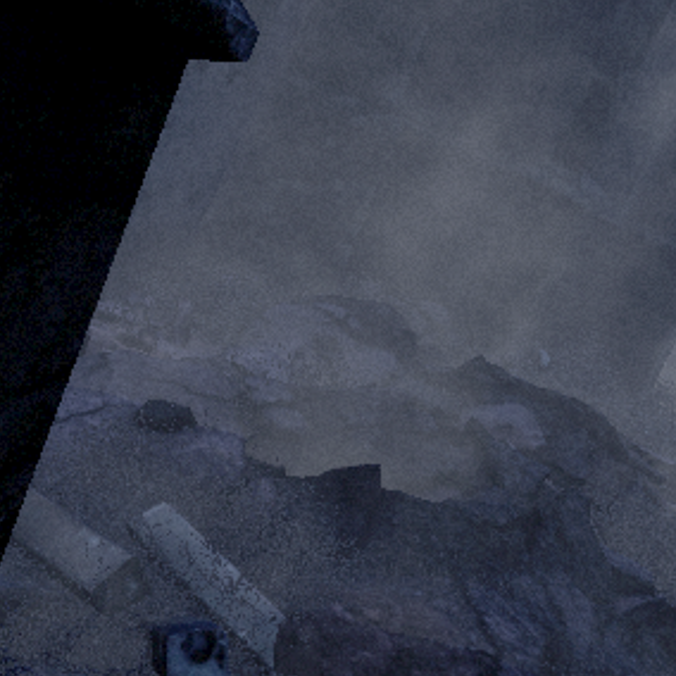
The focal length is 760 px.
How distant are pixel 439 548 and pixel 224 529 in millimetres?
974

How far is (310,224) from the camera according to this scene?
741 centimetres

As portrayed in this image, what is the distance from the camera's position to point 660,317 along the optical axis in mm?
9980

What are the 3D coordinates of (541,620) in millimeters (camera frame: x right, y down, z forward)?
(877, 1181, 3355)

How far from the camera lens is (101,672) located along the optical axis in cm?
246

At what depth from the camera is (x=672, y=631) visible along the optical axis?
12.3 ft

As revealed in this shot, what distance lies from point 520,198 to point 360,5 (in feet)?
8.39

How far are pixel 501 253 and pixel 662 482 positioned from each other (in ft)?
8.94

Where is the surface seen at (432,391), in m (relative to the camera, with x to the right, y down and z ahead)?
(0.72, 0.38, 5.81)

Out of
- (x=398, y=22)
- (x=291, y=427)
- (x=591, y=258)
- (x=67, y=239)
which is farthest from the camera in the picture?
(x=591, y=258)

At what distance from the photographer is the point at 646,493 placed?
6128 mm

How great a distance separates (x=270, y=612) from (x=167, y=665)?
2.18 feet

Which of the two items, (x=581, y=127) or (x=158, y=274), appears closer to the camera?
(x=158, y=274)

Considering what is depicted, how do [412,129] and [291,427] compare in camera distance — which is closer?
[291,427]

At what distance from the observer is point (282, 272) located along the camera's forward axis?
7.54 m

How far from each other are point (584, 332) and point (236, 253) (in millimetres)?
5231

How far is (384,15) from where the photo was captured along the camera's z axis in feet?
22.4

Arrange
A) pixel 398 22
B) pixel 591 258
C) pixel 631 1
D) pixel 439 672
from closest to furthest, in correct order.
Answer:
pixel 439 672
pixel 398 22
pixel 631 1
pixel 591 258

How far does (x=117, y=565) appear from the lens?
2408 mm

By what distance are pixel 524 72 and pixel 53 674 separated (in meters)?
8.38

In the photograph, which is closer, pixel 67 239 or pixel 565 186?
pixel 67 239

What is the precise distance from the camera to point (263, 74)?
255 inches

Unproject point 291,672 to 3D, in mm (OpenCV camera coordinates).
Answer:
(-140, 1054, 2595)
